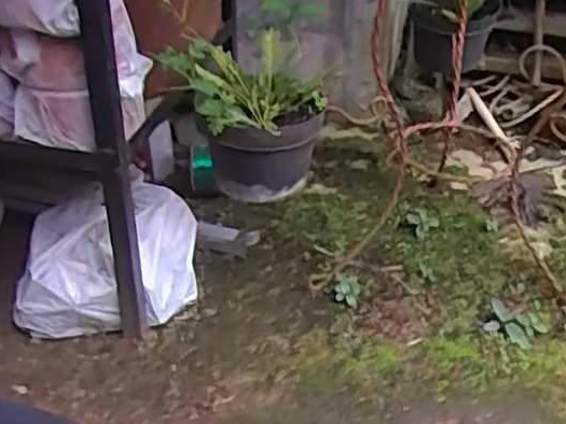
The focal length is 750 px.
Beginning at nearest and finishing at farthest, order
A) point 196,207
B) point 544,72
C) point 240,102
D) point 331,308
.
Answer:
point 240,102 < point 331,308 < point 196,207 < point 544,72

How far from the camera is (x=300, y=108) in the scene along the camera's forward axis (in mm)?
1019

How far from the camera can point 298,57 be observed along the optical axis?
948 millimetres

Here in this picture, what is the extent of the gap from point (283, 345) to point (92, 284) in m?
0.30

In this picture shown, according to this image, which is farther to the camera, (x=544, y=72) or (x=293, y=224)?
(x=544, y=72)

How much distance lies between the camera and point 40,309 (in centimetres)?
114.7

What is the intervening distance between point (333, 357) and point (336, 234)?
341mm

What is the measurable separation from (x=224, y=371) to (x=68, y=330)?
25.6cm

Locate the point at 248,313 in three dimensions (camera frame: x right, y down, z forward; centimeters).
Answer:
(-5.6, 16.6, 122.9)

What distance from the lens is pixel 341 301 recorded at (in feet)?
4.11

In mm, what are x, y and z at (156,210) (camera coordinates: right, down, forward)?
(-198, -3, 1185)

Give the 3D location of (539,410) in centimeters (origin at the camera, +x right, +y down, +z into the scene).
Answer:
(36.4, 28.2, 105.5)

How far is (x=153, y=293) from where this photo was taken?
116.0 centimetres

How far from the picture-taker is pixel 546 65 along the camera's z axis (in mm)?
1803

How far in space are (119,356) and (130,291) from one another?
11.2 cm

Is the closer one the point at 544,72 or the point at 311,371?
the point at 311,371

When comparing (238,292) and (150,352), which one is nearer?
(150,352)

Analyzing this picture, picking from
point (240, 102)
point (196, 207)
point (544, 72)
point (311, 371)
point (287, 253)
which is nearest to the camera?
point (240, 102)

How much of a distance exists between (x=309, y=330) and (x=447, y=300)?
9.60 inches

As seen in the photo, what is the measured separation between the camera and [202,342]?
116.6 centimetres

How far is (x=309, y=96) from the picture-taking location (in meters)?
1.01

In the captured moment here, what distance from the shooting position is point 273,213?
1.47 metres

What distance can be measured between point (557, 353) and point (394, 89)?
891mm
